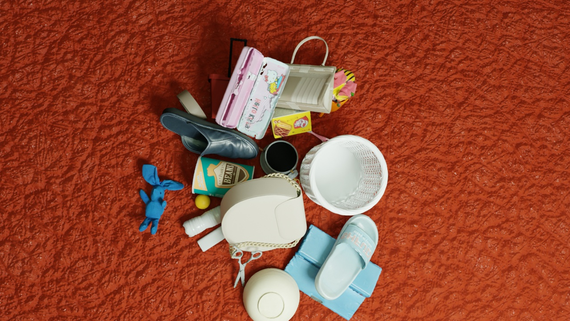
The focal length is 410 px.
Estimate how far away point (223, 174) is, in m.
1.014
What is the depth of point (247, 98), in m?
0.949
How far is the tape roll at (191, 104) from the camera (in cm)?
107.9
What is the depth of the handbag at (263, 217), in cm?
101.2
